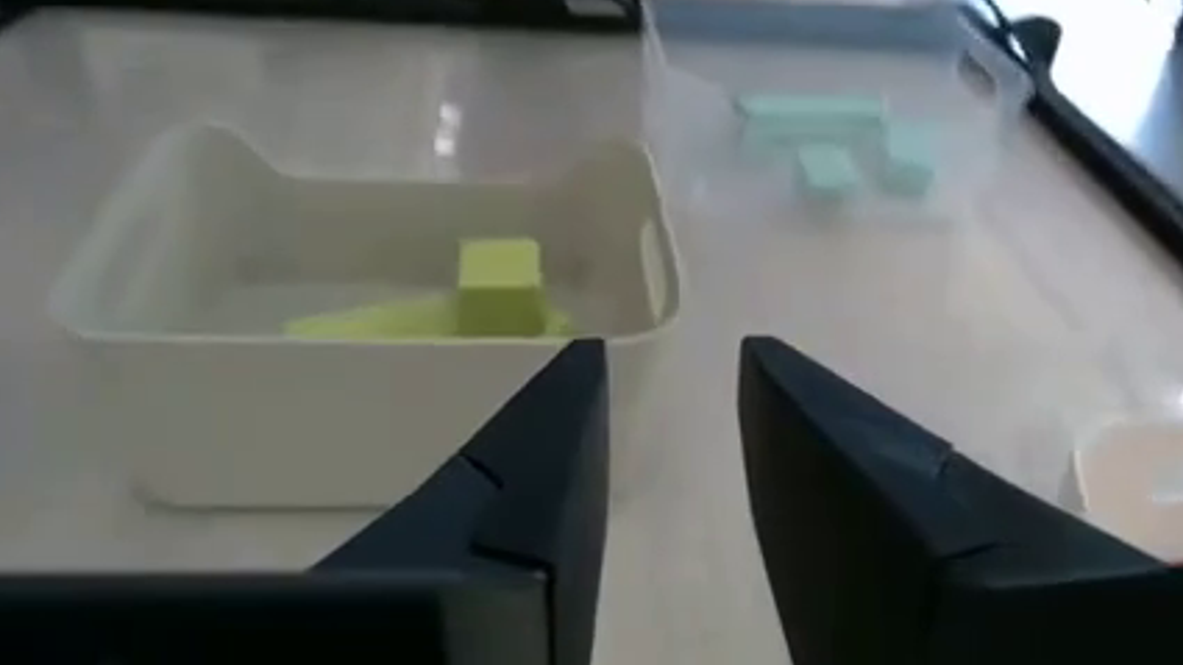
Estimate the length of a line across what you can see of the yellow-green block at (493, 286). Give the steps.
Real size: about 2.9 cm
Endpoints: (457, 286), (541, 286)
Size in the image = 541 - 457 = 84 px
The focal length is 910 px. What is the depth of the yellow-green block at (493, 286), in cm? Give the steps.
Distance = focal length * real size / size in the image = 910 * 2.9 / 84 = 31.4 cm
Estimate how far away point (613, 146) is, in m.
0.379
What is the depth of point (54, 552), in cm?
28.5
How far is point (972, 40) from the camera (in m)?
0.531
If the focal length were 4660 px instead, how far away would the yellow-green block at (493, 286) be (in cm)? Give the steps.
Distance = focal length * real size / size in the image = 4660 * 2.9 / 84 = 160.9 cm
